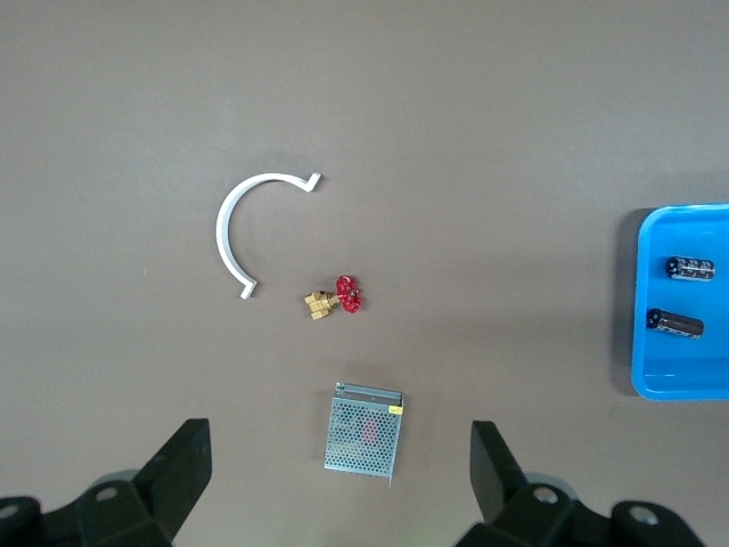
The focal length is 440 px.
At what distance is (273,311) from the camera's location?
25.07 inches

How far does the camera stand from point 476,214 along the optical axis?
1.978ft

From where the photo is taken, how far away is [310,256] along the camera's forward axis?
0.622 m

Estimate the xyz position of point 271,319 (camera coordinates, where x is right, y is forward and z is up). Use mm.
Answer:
(-139, 639, -60)

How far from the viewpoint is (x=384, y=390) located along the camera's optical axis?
0.646m

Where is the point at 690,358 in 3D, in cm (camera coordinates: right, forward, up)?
(45.5, 61.7, -11.3)

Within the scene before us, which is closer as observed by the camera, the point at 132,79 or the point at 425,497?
the point at 132,79

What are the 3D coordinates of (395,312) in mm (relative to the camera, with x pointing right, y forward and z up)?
(39, 629, -49)

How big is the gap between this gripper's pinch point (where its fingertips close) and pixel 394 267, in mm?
464

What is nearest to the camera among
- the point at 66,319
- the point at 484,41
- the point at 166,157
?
the point at 484,41

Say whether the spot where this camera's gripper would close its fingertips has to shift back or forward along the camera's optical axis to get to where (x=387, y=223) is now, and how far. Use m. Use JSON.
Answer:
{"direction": "forward", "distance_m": 0.446}

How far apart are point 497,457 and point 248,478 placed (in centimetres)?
65.1

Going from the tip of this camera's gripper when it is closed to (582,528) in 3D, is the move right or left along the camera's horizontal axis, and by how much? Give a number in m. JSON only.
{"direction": "right", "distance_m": 0.059}

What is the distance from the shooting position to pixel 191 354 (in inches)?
25.67

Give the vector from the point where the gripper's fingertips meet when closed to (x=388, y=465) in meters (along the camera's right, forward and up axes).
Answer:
(0.040, 0.463, -0.204)

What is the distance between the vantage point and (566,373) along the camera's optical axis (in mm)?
631

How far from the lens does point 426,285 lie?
24.44 inches

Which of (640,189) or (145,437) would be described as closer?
(640,189)

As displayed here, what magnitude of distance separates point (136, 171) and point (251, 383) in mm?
343

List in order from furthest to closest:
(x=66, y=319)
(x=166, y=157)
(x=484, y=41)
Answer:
(x=66, y=319)
(x=166, y=157)
(x=484, y=41)

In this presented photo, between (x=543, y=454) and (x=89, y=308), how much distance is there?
70.6 cm

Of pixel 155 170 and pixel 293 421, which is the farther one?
pixel 293 421

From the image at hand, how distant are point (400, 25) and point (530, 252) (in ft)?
1.136

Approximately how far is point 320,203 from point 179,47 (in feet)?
0.916

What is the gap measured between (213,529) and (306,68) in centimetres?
70.5

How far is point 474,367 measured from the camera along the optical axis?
63.5 centimetres

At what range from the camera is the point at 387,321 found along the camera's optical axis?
63.1cm
